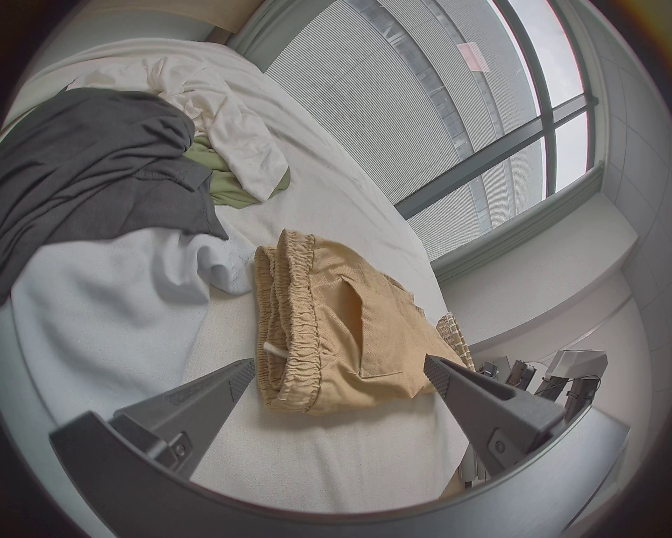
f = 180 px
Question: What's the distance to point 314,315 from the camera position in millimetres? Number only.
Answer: 146

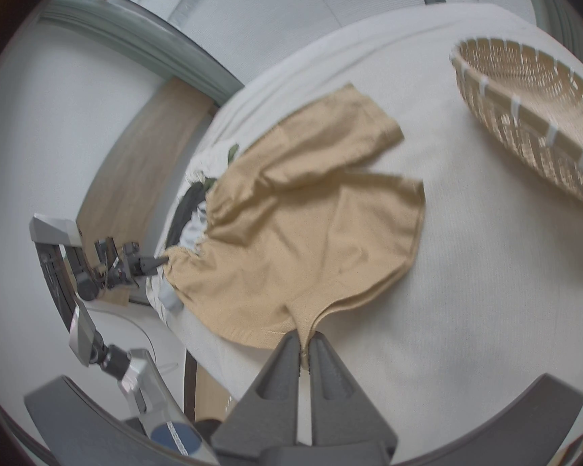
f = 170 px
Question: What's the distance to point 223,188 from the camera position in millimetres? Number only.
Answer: 358

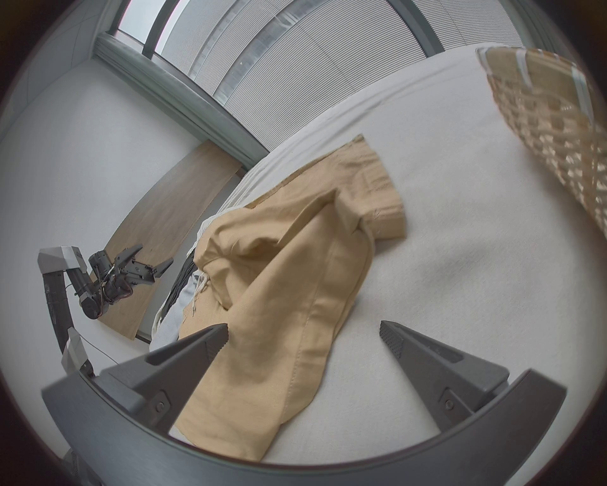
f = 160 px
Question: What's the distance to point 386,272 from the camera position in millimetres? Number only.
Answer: 97

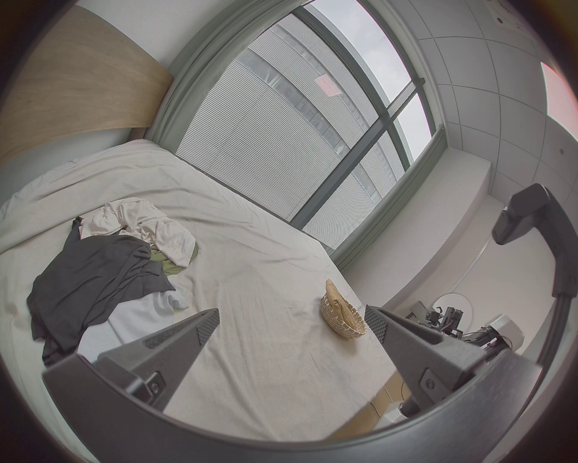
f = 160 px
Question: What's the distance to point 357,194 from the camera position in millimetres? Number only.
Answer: 1707

